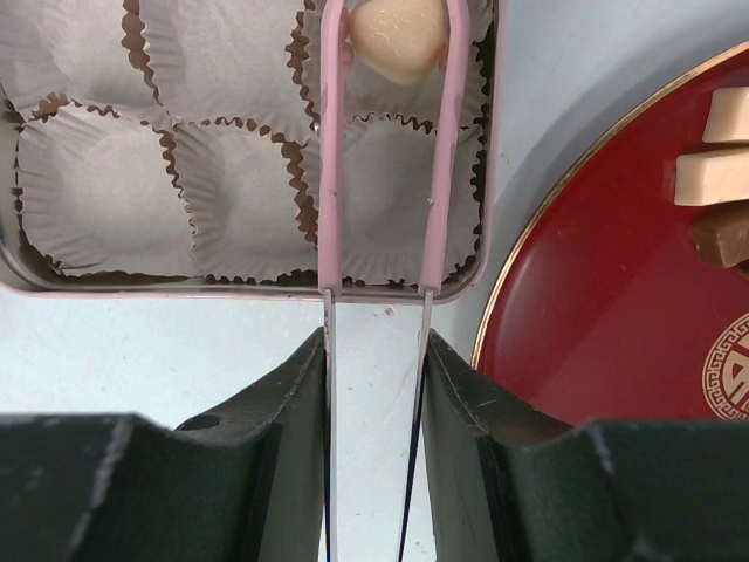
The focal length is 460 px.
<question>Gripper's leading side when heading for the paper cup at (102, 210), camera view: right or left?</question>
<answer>left</answer>
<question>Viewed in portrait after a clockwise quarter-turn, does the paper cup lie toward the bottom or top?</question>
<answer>top</answer>
